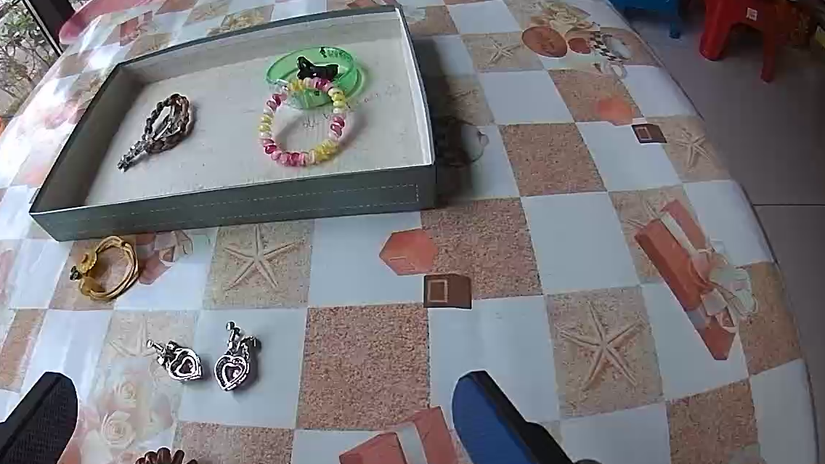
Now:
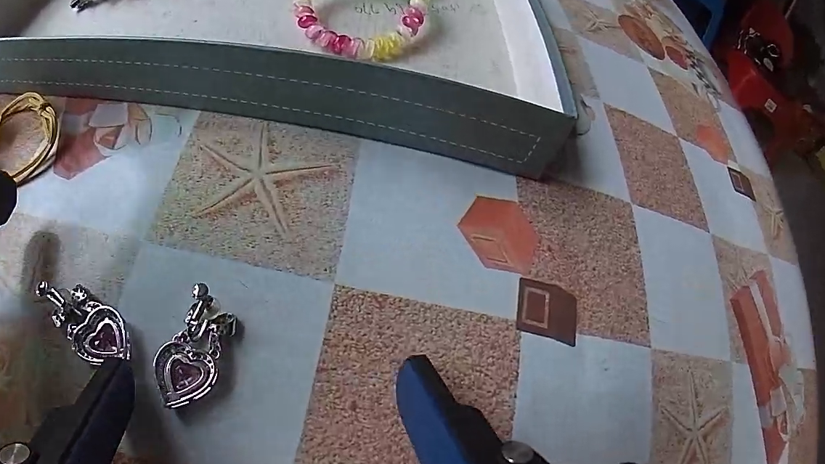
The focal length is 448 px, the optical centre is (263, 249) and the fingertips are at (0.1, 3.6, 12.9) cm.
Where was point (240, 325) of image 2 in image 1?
[258, 341]
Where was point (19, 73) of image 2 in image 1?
[100, 225]
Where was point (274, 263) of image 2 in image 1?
[272, 305]
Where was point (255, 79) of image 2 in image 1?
[246, 203]
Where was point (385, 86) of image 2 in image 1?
[320, 186]
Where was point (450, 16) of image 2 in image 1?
[370, 105]
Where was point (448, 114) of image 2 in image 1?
[361, 190]
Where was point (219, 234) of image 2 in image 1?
[241, 296]
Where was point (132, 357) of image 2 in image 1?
[203, 372]
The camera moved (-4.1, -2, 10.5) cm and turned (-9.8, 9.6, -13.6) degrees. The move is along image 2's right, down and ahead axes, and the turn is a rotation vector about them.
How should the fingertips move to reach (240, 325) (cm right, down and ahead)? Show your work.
Match in image 1: (258, 341)
Lens distortion: small
Corrected for the turn = (258, 341) rotated by (9.8, -9.6, 13.6) degrees = (171, 252)
Parallax in y = 252 - 325 = -73 px
Pixels from centre = 252 - 249 = 3 px
Depth = (focal length * move down - pixels from centre * move ahead) / parallax = (448 * (-2) - 3 * 10.5) / (-73) = (-896 - 31.5) / (-73) = -927.5 / (-73) = 12.7 cm
Right of the camera = (x - centre x) * depth / focal length = (240 - 263) * 12.7 / 448 = -0.7 cm
Down from the camera = (y - centre y) * depth / focal length = (325 - 249) * 12.7 / 448 = 2.2 cm
From the fingertips = (right, down, depth) - fingertips = (-0.7, 2.2, 12.7) - (0.1, 3.6, 12.9) = (-0.8, -1.4, -0.2) cm
Between the fingers? maybe
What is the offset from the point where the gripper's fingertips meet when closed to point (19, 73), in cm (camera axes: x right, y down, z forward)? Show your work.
Match in image 1: (100, 225)
Lens distortion: too large to triangulate
Estimated depth: about 17.0 cm
Right of the camera: about -11.1 cm
Down from the camera: about -8.0 cm
From the fingertips = (right, down, depth) - fingertips = (-11.1, -8.0, 17.0) - (0.1, 3.6, 12.9) = (-11.2, -11.6, 4.1) cm
Between the fingers? no
